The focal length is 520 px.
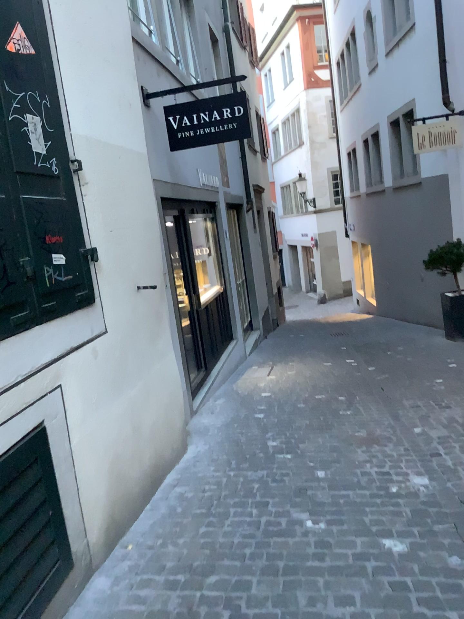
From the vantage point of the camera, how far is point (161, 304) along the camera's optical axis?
11.4ft

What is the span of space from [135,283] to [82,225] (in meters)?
0.67

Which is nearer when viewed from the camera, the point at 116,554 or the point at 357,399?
the point at 116,554

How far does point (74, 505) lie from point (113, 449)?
0.43m

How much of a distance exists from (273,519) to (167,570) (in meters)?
0.64

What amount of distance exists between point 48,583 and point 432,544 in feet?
5.42

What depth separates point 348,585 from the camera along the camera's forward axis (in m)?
2.07

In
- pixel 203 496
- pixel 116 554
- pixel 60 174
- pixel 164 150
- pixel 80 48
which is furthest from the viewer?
pixel 164 150

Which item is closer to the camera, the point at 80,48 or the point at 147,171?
the point at 80,48

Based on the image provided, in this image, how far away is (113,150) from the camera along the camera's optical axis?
9.69ft

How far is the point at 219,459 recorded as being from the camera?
3.65 metres

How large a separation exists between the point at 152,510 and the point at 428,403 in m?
2.74

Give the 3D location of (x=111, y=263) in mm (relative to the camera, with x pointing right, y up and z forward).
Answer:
(-637, 208, 2744)

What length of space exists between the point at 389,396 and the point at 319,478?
1.96 m

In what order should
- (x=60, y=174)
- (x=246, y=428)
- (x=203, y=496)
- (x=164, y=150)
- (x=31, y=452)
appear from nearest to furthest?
(x=31, y=452)
(x=60, y=174)
(x=203, y=496)
(x=246, y=428)
(x=164, y=150)

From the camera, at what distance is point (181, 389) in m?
3.92

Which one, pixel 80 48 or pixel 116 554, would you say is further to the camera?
pixel 80 48

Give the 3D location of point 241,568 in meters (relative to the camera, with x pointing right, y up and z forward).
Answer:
(0.05, -1.16, 2.24)

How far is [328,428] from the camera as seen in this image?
415cm

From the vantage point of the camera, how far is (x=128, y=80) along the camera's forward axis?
128 inches

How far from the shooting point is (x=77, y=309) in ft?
7.59

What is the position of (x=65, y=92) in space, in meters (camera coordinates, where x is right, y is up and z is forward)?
(-0.78, 0.99, 2.42)

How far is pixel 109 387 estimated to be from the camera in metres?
2.59
